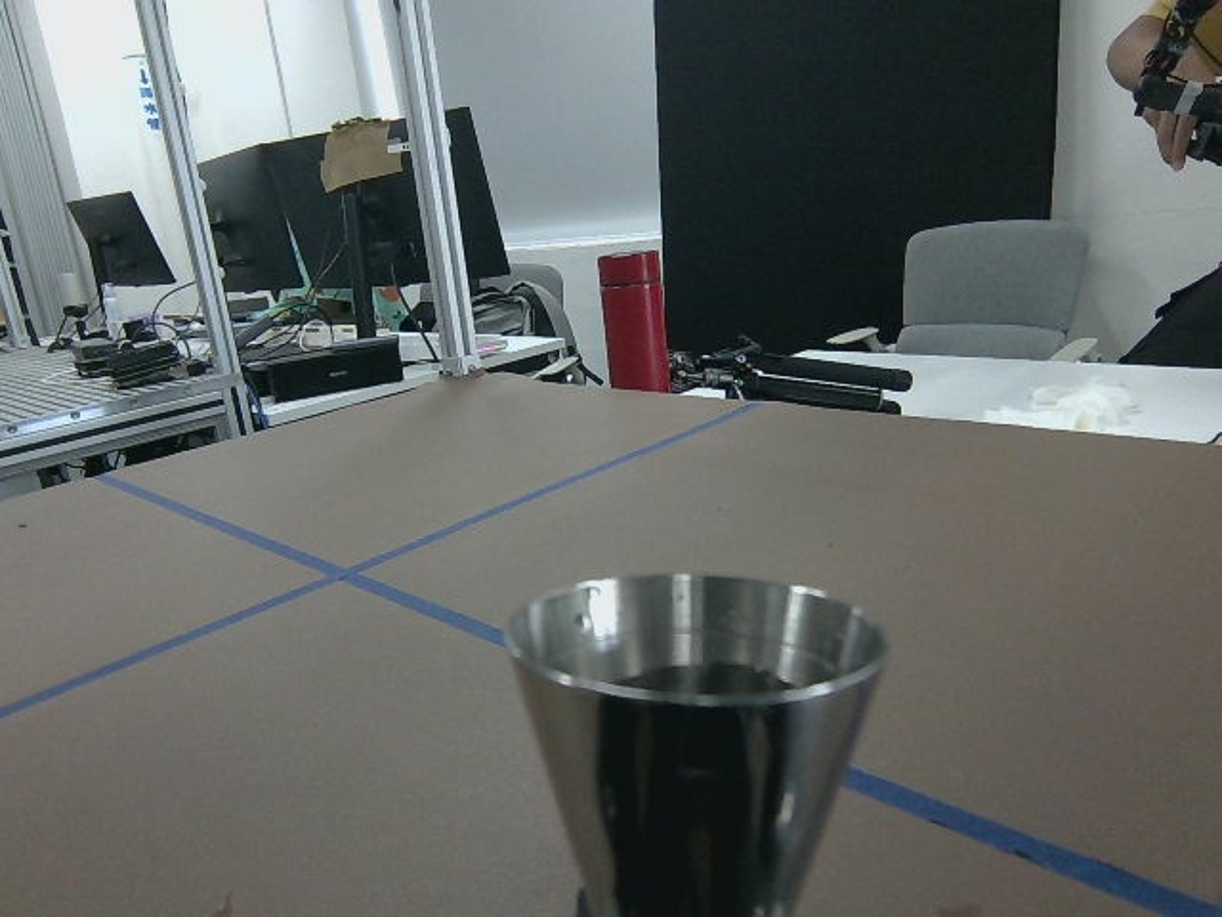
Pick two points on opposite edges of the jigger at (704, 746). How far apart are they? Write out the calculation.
True size ≈ 6.4 cm
Opposite edges: (541, 746), (852, 746)
Apparent size = 852 − 541 = 311 px
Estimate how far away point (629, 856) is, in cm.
18.0
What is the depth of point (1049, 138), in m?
2.116
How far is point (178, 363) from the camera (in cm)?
141.6
